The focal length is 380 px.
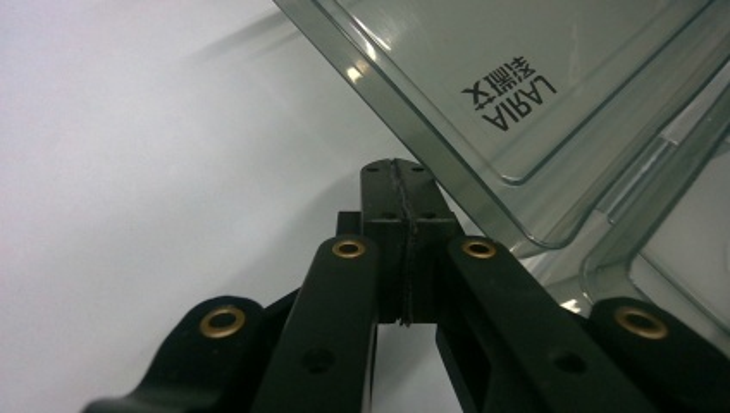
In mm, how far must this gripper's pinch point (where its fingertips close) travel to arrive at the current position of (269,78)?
66

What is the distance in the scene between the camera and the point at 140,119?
11.6 centimetres

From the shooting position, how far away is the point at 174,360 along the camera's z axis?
0.175ft

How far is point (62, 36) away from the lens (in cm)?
12.4

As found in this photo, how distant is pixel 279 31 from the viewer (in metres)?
0.139

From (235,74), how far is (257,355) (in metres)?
0.100

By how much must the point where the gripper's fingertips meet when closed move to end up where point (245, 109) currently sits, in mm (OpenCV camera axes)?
(-49, -34, 11)

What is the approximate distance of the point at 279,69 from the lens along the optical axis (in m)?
0.132

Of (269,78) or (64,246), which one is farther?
(269,78)

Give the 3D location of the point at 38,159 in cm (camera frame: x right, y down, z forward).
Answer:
(-9.3, -1.4, 10.6)

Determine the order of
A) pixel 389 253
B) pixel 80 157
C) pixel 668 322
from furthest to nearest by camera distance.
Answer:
1. pixel 80 157
2. pixel 389 253
3. pixel 668 322

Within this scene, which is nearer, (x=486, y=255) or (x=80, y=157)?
(x=486, y=255)

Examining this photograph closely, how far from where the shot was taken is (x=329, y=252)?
0.078 m

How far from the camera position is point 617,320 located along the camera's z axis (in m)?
0.061

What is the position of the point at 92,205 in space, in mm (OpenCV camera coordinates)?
(-76, 0, 103)

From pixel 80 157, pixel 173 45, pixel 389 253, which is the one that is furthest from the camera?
pixel 173 45

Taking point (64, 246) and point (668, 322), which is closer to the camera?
point (668, 322)

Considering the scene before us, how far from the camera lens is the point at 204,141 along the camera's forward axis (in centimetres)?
11.6

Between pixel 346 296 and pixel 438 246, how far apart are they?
3.1 centimetres

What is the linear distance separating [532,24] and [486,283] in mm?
139

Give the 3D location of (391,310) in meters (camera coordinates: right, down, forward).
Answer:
(0.006, 0.025, 0.090)

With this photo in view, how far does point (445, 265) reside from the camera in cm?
8.1

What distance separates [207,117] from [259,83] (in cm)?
2.1

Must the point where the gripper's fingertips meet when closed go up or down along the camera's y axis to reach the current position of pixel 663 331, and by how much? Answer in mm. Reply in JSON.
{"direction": "down", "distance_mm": 18}

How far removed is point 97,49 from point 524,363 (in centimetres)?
15.3

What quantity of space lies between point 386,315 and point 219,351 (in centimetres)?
4.4

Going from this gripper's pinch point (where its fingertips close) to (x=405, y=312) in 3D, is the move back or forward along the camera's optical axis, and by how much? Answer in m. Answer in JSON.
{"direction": "back", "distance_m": 0.021}
